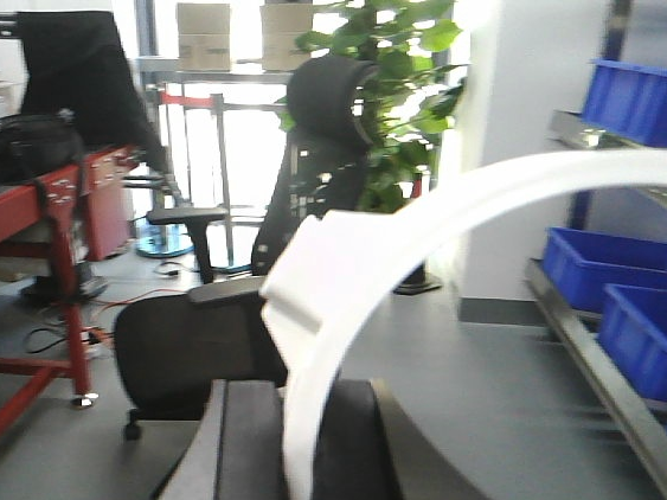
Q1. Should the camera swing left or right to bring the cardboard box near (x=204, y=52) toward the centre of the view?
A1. left

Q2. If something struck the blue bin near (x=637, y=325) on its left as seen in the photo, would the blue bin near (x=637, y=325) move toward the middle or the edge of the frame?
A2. the edge

